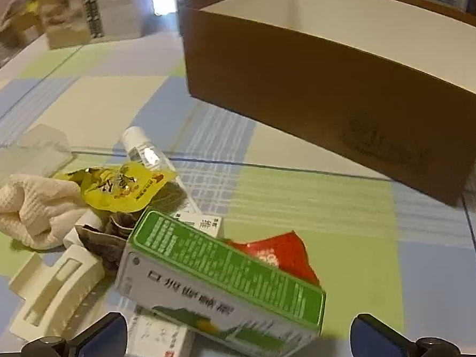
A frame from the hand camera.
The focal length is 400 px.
(1) After a vertical flip (top swapped with bottom), which half of the image would the part of the large brown cardboard box at pixel <386, 79> be in, right or left?
Options: right | left
Solution: right
(2) If the large brown cardboard box at pixel <386, 79> were knocked straight sideways toward the farther of the photo's left and right edges, which edge would it head for, right or left?
Options: left | right
Solution: left
(3) Which direction of camera yaw, right or left, would take the smaller white box at pixel <95, 1> farther from the middle of the image?
Options: left | right
Solution: right
(4) Would you advise leaving a smaller empty area for the large brown cardboard box at pixel <386, 79> than for the green-and-white carton at pixel <193, 279> on a desk?
Options: yes | no
Solution: no
